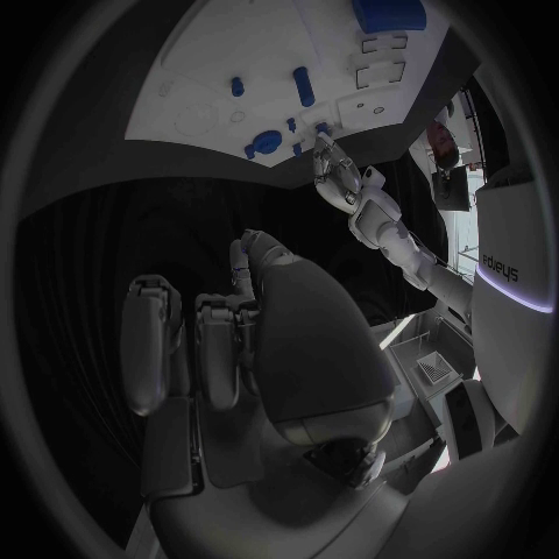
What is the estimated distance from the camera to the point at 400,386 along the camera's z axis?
5.535 feet

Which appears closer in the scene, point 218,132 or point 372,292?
point 218,132

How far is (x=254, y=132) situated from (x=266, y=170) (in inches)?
9.40

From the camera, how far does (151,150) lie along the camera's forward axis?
169 millimetres

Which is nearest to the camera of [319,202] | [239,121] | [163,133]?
[163,133]

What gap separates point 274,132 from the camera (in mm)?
252

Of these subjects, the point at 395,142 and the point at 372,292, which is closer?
the point at 395,142

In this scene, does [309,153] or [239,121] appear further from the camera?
[309,153]

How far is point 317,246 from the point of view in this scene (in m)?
1.100

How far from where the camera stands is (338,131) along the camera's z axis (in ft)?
0.926

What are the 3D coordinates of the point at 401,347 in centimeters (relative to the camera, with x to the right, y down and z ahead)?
(227.5, 100.8, 219.6)

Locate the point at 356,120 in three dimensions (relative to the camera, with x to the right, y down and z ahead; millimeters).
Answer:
(169, -264, 236)

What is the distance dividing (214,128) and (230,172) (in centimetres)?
20.6

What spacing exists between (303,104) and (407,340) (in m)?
3.453

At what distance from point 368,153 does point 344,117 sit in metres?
0.336

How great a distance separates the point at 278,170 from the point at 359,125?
30.4cm

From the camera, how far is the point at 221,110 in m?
0.159

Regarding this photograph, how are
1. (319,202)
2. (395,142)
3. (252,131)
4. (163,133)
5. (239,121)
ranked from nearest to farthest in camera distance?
1. (163,133)
2. (239,121)
3. (252,131)
4. (395,142)
5. (319,202)

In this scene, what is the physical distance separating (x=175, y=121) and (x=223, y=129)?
0.083 meters

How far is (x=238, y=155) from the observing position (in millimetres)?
305

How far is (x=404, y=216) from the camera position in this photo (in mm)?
1120

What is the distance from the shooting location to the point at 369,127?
0.266m

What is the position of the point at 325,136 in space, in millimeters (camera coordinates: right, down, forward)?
(95, -218, 244)
